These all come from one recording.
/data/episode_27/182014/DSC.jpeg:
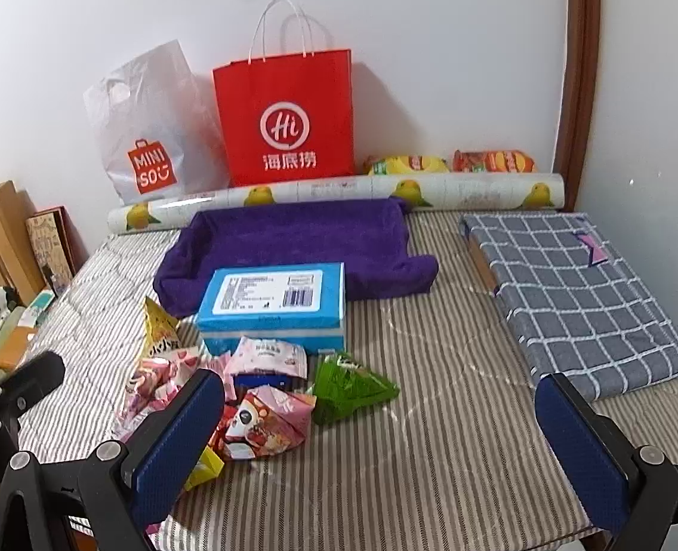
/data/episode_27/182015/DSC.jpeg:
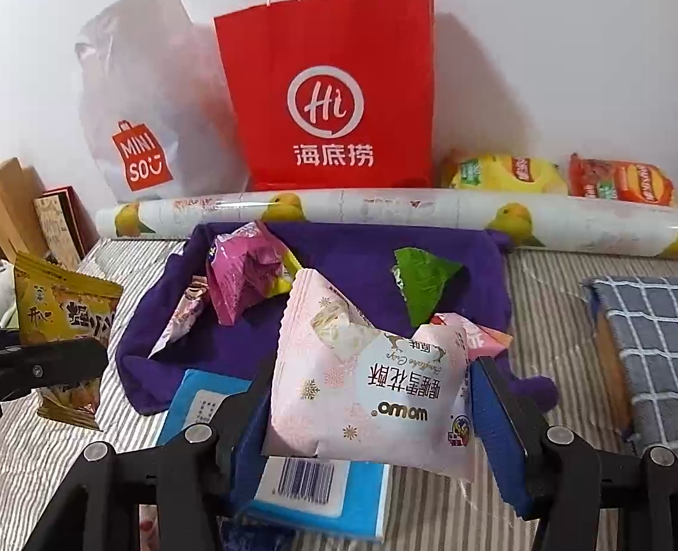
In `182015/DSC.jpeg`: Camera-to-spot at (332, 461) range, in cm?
19 cm.

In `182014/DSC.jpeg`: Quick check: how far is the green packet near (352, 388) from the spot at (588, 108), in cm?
72 cm.

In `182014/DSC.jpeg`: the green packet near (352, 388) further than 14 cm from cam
Yes.

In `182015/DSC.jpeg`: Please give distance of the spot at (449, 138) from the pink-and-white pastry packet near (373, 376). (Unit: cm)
46 cm.

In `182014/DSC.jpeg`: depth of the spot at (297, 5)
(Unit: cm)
55 cm.

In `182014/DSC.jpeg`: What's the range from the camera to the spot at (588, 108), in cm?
58 cm.

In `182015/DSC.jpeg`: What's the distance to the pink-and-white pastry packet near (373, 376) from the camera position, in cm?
9 cm.

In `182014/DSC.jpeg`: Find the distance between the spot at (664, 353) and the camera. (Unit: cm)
29 cm.

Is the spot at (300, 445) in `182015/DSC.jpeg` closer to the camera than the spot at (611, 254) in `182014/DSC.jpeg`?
Yes.

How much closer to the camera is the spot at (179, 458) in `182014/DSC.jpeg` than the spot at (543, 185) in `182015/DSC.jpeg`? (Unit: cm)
32 cm.

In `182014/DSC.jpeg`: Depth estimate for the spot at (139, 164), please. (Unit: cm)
59 cm.

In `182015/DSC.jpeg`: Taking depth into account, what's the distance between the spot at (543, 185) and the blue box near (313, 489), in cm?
42 cm.

